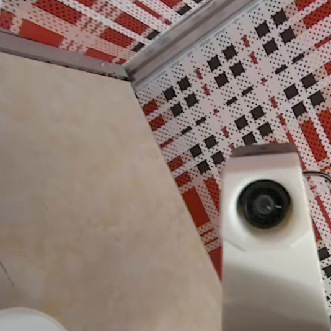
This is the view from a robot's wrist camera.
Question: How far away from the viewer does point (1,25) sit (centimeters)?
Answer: It's 59.8 cm away.

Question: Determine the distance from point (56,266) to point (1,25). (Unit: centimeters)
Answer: Around 30.4 cm.

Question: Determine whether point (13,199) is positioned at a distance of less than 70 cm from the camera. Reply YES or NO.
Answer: YES

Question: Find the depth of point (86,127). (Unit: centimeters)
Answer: That's 60.9 cm.

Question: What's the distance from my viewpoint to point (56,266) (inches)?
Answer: I'd say 18.0 in.

